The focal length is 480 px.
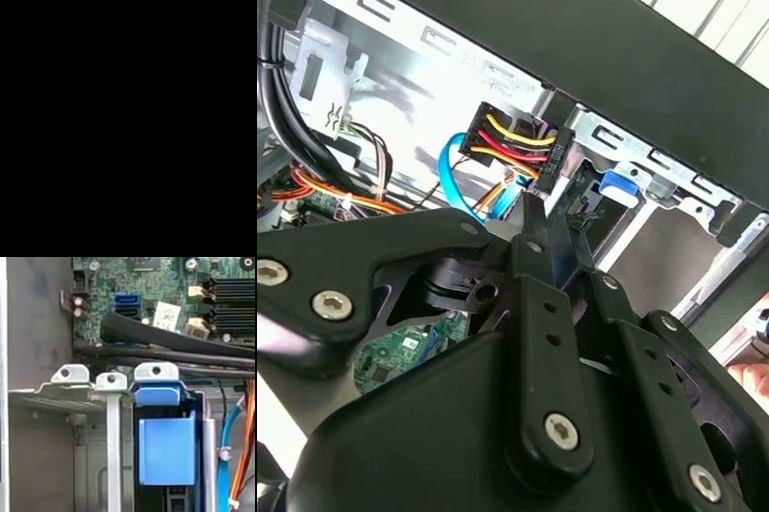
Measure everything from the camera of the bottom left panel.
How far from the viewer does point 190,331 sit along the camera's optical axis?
1.010 feet

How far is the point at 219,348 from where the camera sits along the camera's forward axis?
0.261 meters

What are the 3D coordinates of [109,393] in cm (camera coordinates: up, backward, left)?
(-0.4, -20.0, 0.7)

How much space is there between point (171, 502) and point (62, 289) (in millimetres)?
192

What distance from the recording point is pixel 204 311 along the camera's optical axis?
1.039 feet

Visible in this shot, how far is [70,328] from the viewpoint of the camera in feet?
1.137

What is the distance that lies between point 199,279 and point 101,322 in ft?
0.246

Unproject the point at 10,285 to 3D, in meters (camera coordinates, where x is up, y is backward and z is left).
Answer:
(0.047, -0.254, 0.055)

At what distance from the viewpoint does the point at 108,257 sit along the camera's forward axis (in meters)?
0.353

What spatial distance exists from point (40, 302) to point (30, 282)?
1.7 cm

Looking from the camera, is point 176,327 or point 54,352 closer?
point 176,327

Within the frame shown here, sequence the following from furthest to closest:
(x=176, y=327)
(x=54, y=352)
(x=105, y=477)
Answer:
(x=105, y=477), (x=54, y=352), (x=176, y=327)

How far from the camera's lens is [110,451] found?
0.197 m

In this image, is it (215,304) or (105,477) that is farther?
(105,477)

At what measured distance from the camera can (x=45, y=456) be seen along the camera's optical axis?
0.971 feet

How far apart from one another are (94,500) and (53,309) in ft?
0.439

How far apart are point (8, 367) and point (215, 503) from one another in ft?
0.319

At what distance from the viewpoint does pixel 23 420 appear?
0.863 ft

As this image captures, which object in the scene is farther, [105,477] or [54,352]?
[105,477]

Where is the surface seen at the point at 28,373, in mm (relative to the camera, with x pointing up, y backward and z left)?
(5, -266, 50)

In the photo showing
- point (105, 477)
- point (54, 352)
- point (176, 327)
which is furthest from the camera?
point (105, 477)

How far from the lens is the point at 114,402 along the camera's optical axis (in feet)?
0.650

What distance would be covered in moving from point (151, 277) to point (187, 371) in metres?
0.108
